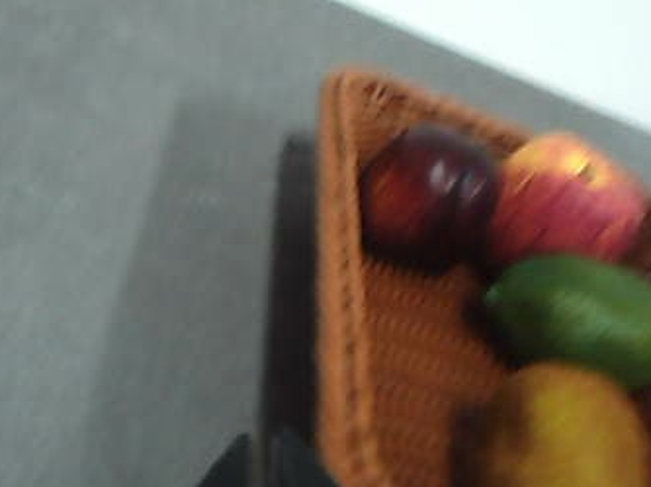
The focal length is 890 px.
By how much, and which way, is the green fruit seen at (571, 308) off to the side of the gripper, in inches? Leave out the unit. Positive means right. 4.8
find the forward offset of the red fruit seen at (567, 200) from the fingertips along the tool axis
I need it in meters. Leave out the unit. 0.270
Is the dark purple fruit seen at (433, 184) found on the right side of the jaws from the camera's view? yes
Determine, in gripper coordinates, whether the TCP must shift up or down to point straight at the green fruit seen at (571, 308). down
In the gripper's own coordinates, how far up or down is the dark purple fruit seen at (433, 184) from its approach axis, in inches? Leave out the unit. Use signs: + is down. 1.5
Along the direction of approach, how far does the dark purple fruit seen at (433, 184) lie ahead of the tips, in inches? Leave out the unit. 10.2
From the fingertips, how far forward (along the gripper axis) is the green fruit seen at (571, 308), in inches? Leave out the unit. 8.7
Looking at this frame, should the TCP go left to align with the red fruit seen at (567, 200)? no
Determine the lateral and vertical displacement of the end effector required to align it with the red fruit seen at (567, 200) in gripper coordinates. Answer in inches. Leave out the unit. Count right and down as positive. (5.2, 1.9)
